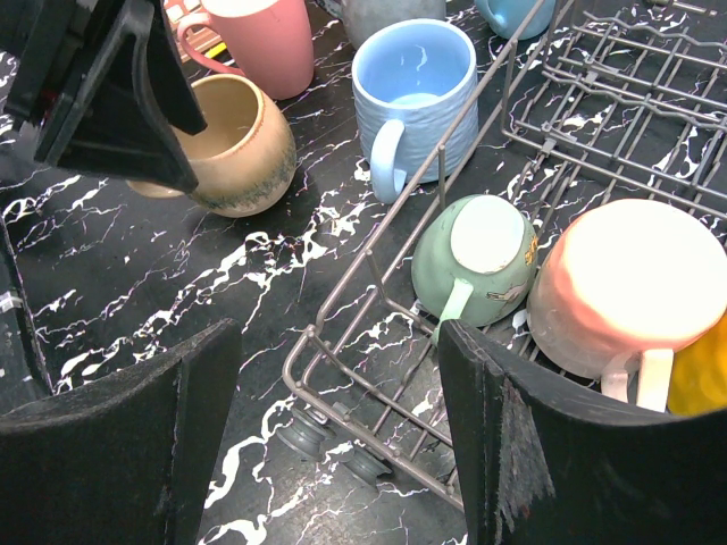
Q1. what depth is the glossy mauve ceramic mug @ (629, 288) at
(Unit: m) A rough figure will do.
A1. 0.22 m

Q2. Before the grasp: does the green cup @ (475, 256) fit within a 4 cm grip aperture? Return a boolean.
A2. False

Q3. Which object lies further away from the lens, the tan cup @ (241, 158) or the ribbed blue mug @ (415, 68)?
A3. The ribbed blue mug

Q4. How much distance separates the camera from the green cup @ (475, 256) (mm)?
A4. 266 mm

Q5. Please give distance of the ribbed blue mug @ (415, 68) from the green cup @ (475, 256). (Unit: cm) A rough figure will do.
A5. 19 cm

